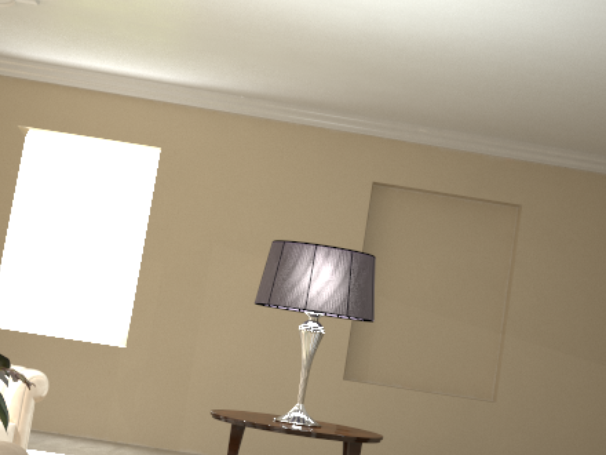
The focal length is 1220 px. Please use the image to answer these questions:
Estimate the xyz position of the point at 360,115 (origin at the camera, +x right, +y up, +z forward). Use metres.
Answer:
(0.39, 0.76, 8.21)

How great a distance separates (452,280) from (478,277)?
182 millimetres

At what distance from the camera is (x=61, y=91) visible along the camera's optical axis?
824 centimetres

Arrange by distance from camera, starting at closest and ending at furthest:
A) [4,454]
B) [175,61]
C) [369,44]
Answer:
[4,454]
[369,44]
[175,61]

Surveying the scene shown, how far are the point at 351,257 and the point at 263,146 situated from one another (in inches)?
145

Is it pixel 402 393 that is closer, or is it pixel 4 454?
pixel 4 454

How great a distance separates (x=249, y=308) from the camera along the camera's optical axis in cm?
814

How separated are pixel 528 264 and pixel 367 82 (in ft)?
6.24

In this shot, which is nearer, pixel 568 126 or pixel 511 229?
pixel 568 126

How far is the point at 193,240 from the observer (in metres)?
8.17

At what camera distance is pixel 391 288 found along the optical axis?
8.31 meters

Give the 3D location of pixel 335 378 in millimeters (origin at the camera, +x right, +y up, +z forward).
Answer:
(217, -993, 8109)

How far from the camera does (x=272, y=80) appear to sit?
755 centimetres

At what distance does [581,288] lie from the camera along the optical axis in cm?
819

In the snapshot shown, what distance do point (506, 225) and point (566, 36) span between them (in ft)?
9.80

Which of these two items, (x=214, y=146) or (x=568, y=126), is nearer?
(x=568, y=126)

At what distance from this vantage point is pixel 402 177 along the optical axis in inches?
324

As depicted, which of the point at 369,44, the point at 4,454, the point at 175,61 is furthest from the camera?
the point at 175,61

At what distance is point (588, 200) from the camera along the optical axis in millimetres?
8239

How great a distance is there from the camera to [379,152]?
8.24 m

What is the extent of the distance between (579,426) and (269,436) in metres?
2.06

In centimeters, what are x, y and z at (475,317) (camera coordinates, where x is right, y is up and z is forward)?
(118, -61, 830)

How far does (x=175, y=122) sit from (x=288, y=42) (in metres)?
1.94
